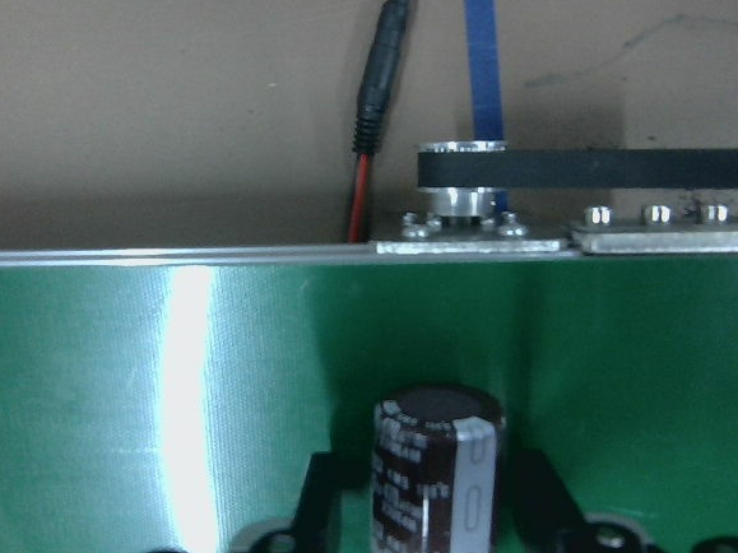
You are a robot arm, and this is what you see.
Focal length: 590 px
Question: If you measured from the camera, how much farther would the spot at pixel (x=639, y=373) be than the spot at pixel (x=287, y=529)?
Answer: It's 3.3 cm deeper.

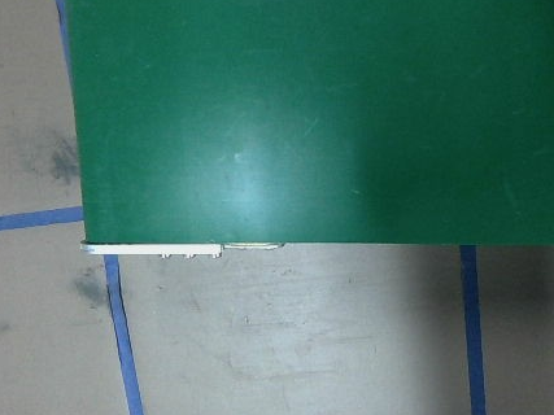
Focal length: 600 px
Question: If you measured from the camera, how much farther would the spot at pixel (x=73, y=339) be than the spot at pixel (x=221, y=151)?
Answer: It's 10.8 cm deeper.

